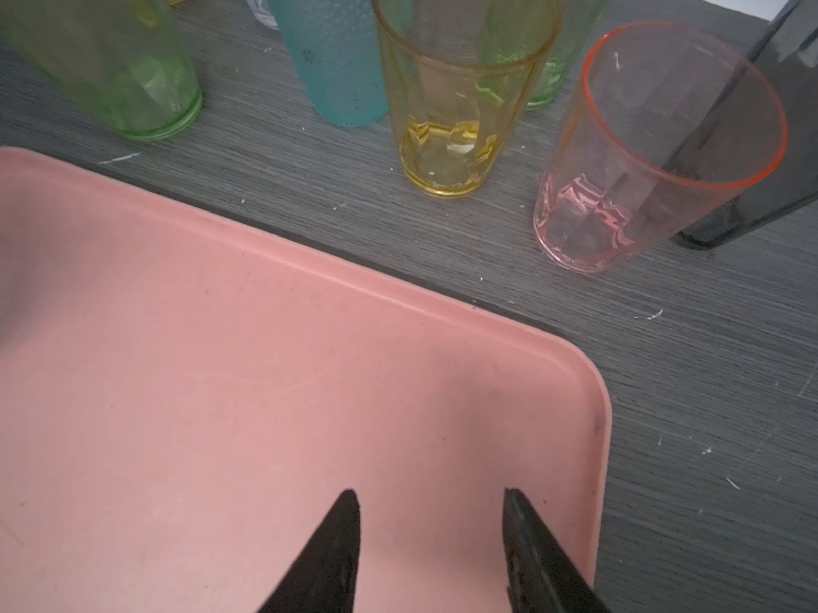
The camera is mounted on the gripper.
Query: Splitting the picture with one vertical line so the short pink tumbler seen at (698, 116) and the yellow faceted tumbler seen at (476, 69) land on different sides, which side gets the short pink tumbler seen at (698, 116): right or left?
Result: right
Query: If this shot were printed on clear film and looked at from the front, would the yellow faceted tumbler seen at (476, 69) appear on the right or left of the short pink tumbler seen at (698, 116)?
Result: left
